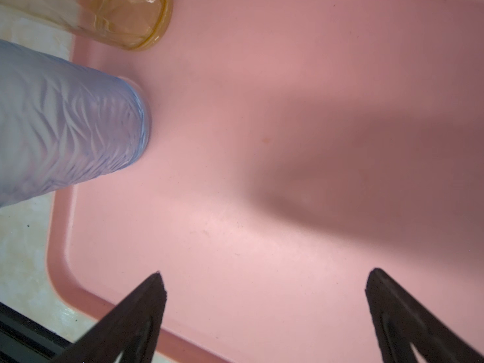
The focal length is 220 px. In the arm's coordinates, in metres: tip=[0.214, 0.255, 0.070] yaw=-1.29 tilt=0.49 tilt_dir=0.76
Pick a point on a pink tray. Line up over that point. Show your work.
Pink tray: pixel (369, 106)
Spot straight below the gripper: (284, 232)
Gap right in the picture ≈ 0.053 m
Gap up in the picture ≈ 0.077 m
Picture right, in the arm's axes = (cos(yaw), sin(yaw)) = (cos(-1.29), sin(-1.29)) = (0.277, -0.961)
Picture up, in the arm's axes = (-sin(yaw), cos(yaw)) = (0.961, 0.277)
Move = gap right × picture right + gap up × picture up = 0.053 × (0.277, -0.961) + 0.077 × (0.961, 0.277) = (0.089, -0.030) m
New position = tip + move = (0.214, 0.255) + (0.089, -0.030) = (0.303, 0.225) m
Length of the move = √(0.089² + (-0.030)²) = 0.094 m
Lined up before moving (within 0.02 m)? 0.094 ≥ 0.02, so no
